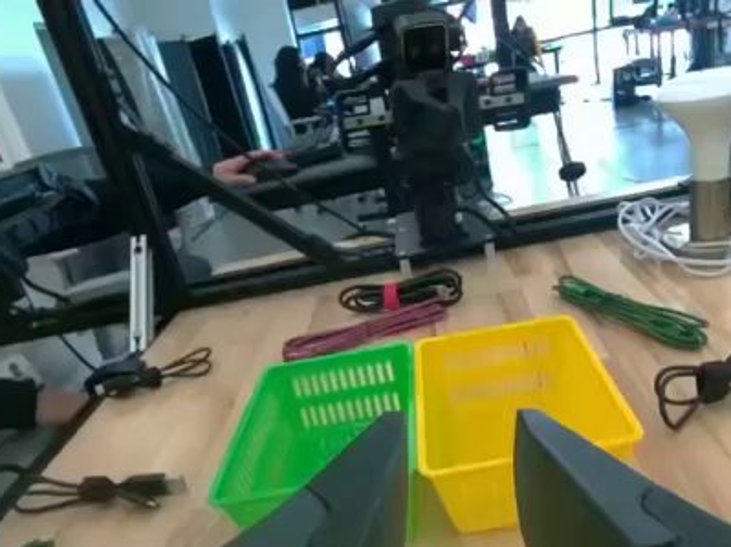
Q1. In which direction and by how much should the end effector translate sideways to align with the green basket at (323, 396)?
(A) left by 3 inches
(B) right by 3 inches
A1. A

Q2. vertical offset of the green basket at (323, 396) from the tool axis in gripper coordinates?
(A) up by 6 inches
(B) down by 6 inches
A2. B

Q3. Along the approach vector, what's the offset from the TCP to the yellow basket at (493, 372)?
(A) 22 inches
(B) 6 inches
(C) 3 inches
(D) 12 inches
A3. D

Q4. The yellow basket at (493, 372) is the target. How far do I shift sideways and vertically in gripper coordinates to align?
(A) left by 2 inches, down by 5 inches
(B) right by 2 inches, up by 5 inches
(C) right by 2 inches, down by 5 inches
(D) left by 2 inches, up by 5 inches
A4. C

